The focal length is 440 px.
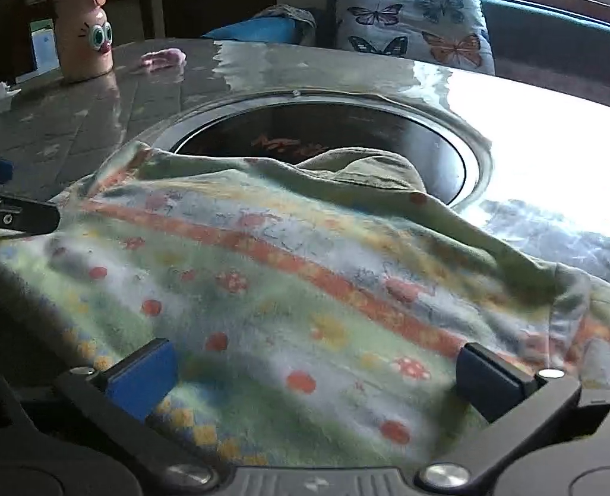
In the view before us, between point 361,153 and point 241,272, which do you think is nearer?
point 241,272

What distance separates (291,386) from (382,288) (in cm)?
6.3

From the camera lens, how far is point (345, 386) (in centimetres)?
14.7

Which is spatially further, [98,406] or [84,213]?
[84,213]

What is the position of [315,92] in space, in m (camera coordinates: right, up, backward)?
(0.011, 0.171, -0.467)

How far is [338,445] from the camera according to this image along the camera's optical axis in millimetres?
131

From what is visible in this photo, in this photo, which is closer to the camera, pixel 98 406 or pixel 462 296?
pixel 98 406

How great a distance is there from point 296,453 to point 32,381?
0.124 m

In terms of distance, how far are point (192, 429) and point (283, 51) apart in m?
0.617

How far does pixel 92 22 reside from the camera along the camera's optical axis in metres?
0.530

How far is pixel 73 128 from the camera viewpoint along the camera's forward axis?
0.409 m

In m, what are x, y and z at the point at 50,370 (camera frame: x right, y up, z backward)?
(-0.114, -0.055, -0.169)

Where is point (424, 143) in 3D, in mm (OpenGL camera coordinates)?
(103, 90, -363)

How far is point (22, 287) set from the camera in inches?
7.10

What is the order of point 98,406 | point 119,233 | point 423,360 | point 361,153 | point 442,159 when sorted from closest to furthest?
point 98,406 < point 423,360 < point 119,233 < point 361,153 < point 442,159

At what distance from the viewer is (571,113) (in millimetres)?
443

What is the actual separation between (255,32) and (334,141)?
1401mm

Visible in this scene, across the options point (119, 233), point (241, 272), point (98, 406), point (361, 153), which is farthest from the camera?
point (361, 153)

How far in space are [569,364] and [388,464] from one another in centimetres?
8.7

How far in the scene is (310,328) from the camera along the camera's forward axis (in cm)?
16.5

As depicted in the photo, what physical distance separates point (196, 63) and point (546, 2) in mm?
1993

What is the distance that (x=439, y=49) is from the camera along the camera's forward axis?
1.498 meters

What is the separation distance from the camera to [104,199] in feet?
0.843
